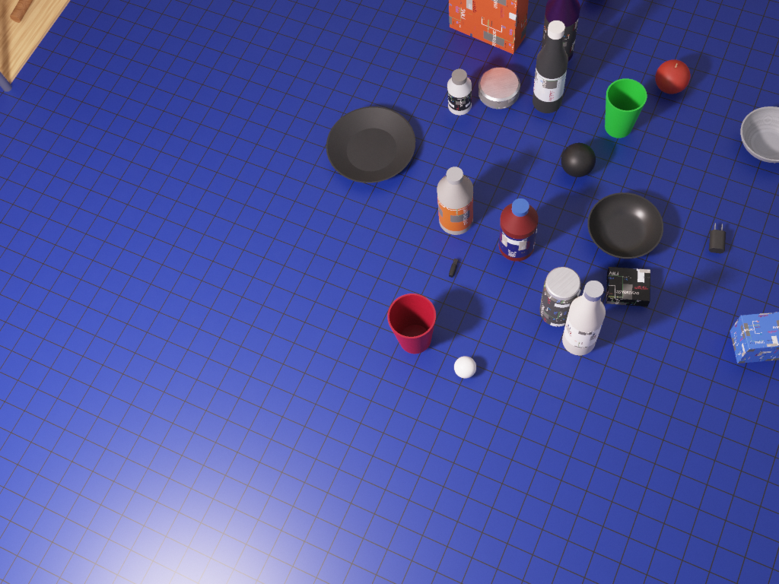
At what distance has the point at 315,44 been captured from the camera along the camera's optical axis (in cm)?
202.0

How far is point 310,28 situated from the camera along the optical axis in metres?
2.038

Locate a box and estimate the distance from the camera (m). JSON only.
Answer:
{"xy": [628, 287], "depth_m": 1.703}

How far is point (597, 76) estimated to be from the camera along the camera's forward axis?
192.7 cm

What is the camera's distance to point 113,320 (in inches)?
70.53

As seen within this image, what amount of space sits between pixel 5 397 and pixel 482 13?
3.953ft

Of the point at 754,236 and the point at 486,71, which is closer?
the point at 754,236

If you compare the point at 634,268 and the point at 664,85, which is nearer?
the point at 634,268

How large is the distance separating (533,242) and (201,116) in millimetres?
761

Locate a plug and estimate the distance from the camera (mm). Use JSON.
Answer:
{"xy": [717, 240], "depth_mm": 1735}

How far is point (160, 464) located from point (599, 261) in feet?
2.937

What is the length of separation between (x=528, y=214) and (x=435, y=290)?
0.235 meters

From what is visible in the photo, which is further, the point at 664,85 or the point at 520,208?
the point at 664,85

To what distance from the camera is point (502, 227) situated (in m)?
1.689

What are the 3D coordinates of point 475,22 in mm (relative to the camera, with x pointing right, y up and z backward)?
(181, 564, -1944)

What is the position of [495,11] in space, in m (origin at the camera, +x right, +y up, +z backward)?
(0.215, 0.567, -1.879)

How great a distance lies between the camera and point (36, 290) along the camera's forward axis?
183.1 centimetres

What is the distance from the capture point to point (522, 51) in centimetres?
196.8

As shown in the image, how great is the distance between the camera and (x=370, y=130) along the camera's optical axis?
1.914 meters
